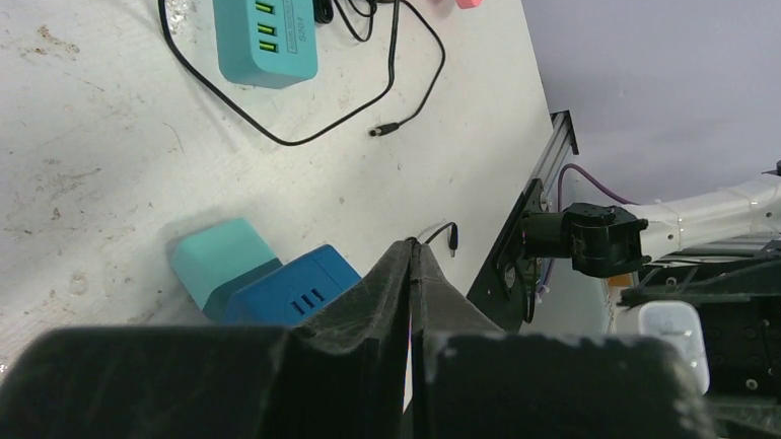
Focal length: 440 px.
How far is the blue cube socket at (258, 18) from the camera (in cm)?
25.6
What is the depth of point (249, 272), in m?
0.223
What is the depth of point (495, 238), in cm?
55.3
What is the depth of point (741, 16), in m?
0.606
